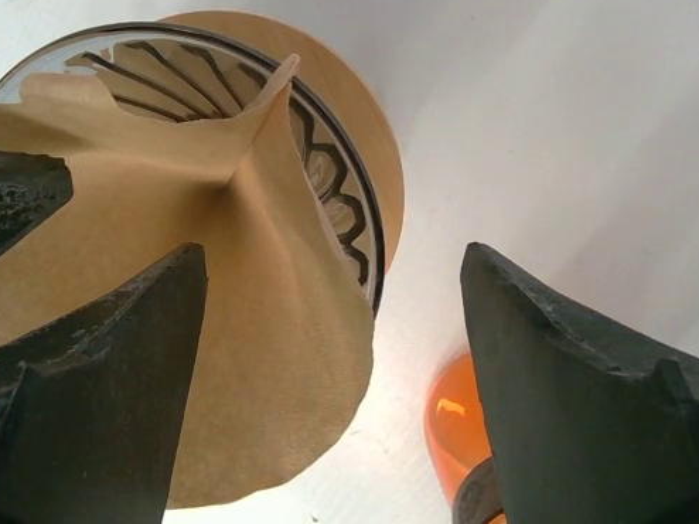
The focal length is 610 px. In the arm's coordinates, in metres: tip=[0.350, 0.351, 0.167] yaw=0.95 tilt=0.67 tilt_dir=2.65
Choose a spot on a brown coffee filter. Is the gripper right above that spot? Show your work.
Brown coffee filter: at (279, 329)
Going straight down, the gripper lands at: (334, 253)
Offset right in the picture ≈ -0.011 m
Offset up in the picture ≈ -0.013 m
Picture right, in the arm's axes = (cos(yaw), sin(yaw)) = (cos(0.95), sin(0.95)) = (0.582, 0.813)
Picture up, in the arm's axes = (-sin(yaw), cos(yaw)) = (-0.813, 0.582)
Move = offset right * picture right + offset up * picture up = -0.011 * (0.582, 0.813) + (-0.013) * (-0.813, 0.582) = (0.004, -0.017) m
New position = tip + move = (0.350, 0.351) + (0.004, -0.017) = (0.354, 0.334) m
Length of the move = sqrt(0.004^2 + (-0.017)^2) = 0.017 m
Lined up (within 0.02 m)? 0.017 < 0.02, so yes
